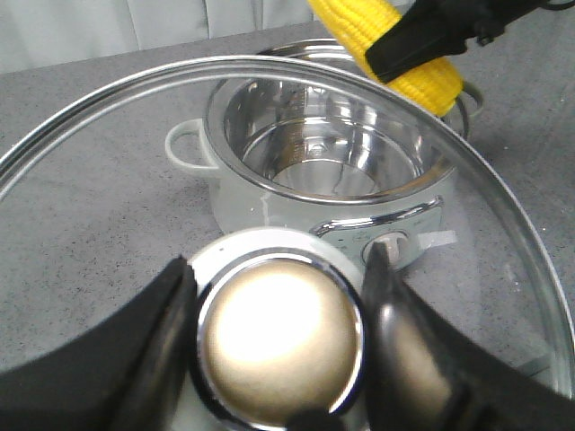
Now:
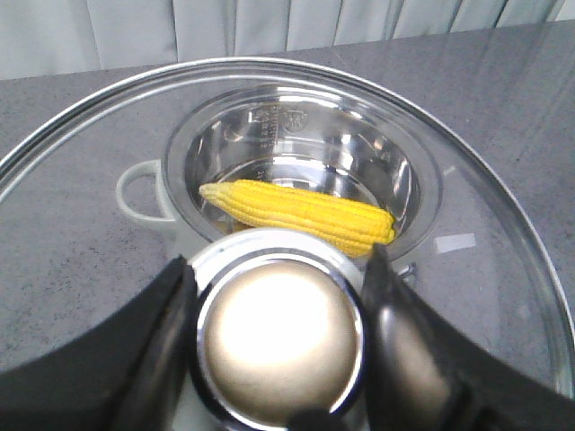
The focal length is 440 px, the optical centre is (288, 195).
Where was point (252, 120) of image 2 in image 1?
[283, 81]
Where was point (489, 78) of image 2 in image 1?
[517, 35]
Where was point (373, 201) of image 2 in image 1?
[398, 150]
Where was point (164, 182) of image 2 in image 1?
[208, 137]
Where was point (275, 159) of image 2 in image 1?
[306, 119]
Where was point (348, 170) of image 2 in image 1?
[373, 125]
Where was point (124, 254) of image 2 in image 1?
[173, 211]
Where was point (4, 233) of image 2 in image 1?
[66, 197]
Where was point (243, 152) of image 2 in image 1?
[277, 113]
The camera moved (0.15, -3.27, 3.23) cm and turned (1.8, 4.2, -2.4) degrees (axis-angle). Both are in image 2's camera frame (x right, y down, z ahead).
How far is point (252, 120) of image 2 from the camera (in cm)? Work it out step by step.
Match in image 1: (283, 81)
Lens distortion: small
Without the rotation = (283, 81) rotated by (-1.8, -4.2, 2.4) degrees = (255, 95)
Shift in y = 95 - 120 = -25 px
Pixels from centre = 95 - 195 = -100 px
Depth = (focal length * move down - pixels from centre * move ahead) / shift = (440 * (-3.27) - (-100) * 3.23) / (-25) = (-1438.8 - (-323)) / (-25) = -1115.8 / (-25) = 44.6 cm
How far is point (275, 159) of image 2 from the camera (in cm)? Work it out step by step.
Match in image 1: (306, 119)
Lens distortion: small
Without the rotation = (306, 119) rotated by (-1.8, -4.2, 2.4) degrees = (277, 133)
Shift in y = 133 - 159 = -26 px
Pixels from centre = 133 - 195 = -62 px
Depth = (focal length * move down - pixels from centre * move ahead) / shift = (440 * (-3.27) - (-62) * 3.23) / (-26) = (-1438.8 - (-200.26)) / (-26) = -1238.54 / (-26) = 47.6 cm
